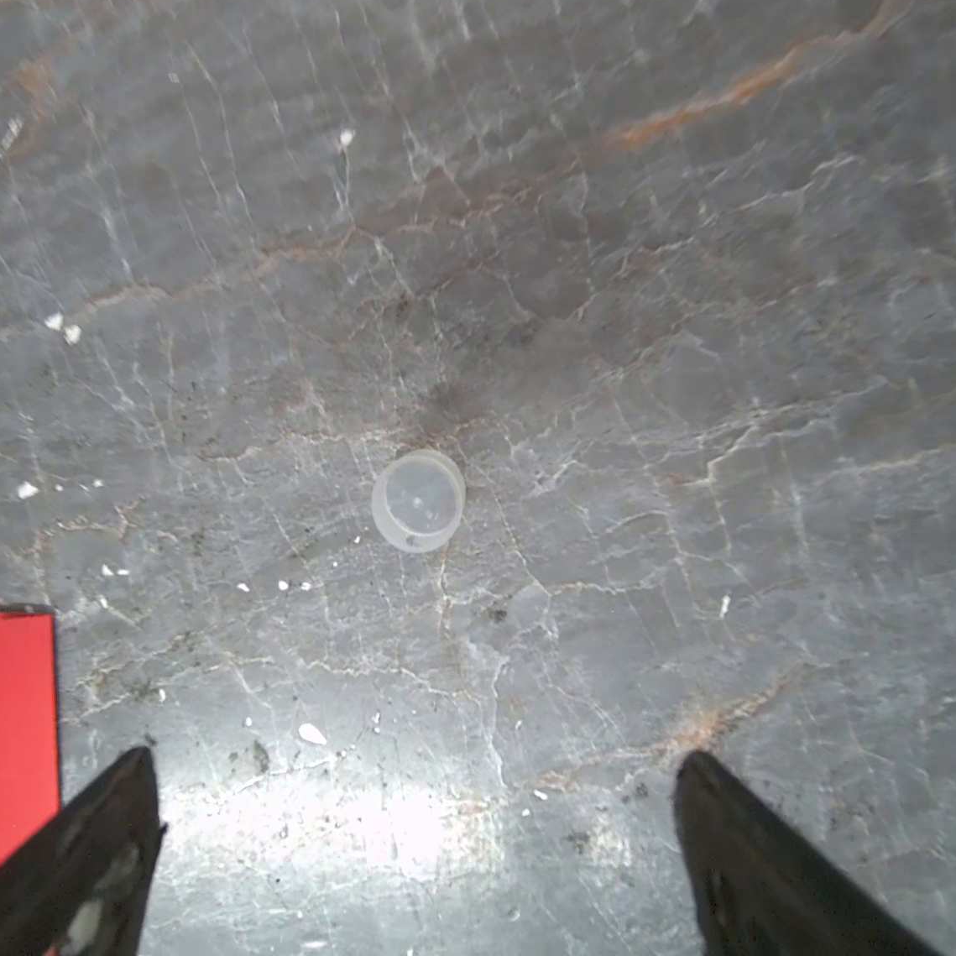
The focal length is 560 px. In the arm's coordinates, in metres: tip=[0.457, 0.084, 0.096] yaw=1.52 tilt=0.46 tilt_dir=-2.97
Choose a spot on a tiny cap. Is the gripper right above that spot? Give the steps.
Tiny cap: at (419, 499)
Where the gripper would land: (442, 616)
Offset right in the picture ≈ -0.006 m
Offset up in the picture ≈ 0.036 m
Picture right, in the arm's axes = (cos(yaw), sin(yaw)) = (cos(1.52), sin(1.52)) = (0.051, 0.999)
Picture up, in the arm's axes = (-sin(yaw), cos(yaw)) = (-0.999, 0.051)
Move = offset right × picture right + offset up × picture up = -0.006 × (0.051, 0.999) + 0.036 × (-0.999, 0.051) = (-0.036, -0.004) m
Target = tip + move = (0.457, 0.084) + (-0.036, -0.004) = (0.421, 0.080) m
Length of the move = √((-0.036)² + (-0.004)²) = 0.036 m
Lined up (within 0.02 m)? 0.036 ≥ 0.02, so no
